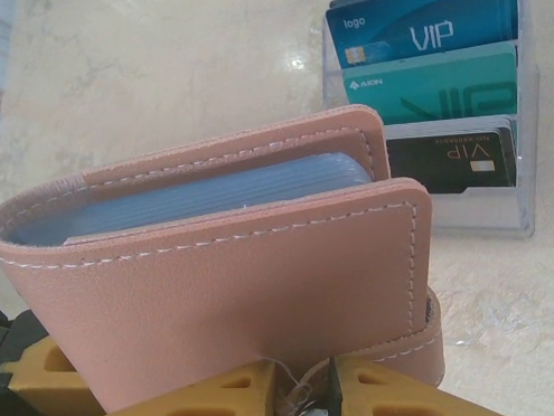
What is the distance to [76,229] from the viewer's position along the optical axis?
0.271ft

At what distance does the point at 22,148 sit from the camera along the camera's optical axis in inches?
22.23

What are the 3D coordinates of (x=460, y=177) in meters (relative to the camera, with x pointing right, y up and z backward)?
(0.098, 0.016, -0.229)

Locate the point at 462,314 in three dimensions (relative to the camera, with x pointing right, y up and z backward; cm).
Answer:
(10.5, -6.0, -24.0)

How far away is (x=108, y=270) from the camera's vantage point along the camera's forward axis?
0.072m

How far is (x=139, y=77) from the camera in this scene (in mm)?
449

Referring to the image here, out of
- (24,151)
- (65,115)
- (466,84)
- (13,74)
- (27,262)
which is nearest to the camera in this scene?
(27,262)

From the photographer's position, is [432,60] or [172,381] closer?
[172,381]

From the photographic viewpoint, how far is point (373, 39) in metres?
0.234

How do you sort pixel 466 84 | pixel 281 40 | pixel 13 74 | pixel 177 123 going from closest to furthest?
pixel 466 84 < pixel 281 40 < pixel 177 123 < pixel 13 74

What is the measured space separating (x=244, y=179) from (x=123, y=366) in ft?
0.145

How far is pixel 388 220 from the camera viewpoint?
0.068 m

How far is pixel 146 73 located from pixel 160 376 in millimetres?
405

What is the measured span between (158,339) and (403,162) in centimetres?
18.1

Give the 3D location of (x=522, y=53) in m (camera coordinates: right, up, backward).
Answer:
(0.110, 0.070, -0.193)

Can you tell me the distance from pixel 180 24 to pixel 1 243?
1.304 feet

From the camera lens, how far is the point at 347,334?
0.275 feet

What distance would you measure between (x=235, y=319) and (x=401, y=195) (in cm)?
3.7

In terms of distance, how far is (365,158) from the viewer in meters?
0.082

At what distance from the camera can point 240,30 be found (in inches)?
14.85

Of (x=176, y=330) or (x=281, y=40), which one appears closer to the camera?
(x=176, y=330)

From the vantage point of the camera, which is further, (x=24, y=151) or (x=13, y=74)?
(x=13, y=74)
